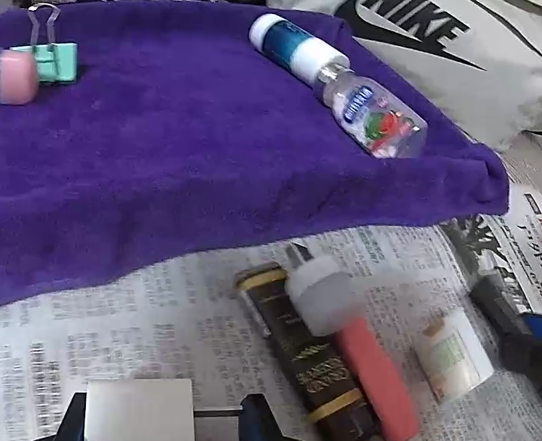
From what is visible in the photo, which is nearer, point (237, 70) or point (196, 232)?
point (196, 232)

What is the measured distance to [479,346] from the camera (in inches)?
5.87

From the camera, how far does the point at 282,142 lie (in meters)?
0.235

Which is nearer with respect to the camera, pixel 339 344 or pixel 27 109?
pixel 339 344

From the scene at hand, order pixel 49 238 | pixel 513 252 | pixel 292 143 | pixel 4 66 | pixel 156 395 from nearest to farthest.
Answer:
pixel 156 395
pixel 49 238
pixel 4 66
pixel 292 143
pixel 513 252

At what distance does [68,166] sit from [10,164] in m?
0.030

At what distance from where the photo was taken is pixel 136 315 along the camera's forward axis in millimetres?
141

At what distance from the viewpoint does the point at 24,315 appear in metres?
0.125

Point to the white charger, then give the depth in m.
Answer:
(137, 430), 0.084 m

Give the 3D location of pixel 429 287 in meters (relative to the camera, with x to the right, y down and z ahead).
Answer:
(0.085, 0.031, 0.203)

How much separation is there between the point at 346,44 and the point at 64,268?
301 millimetres

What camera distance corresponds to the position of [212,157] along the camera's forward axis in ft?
0.680

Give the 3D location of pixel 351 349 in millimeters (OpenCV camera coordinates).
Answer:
(32, 47, 148)

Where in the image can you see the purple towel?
[161, 171]

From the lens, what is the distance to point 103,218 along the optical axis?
0.428 feet

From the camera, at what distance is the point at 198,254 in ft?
0.551

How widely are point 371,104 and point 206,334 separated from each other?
0.592 ft

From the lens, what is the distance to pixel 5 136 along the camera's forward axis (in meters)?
0.179

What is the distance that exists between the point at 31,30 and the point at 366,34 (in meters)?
0.287
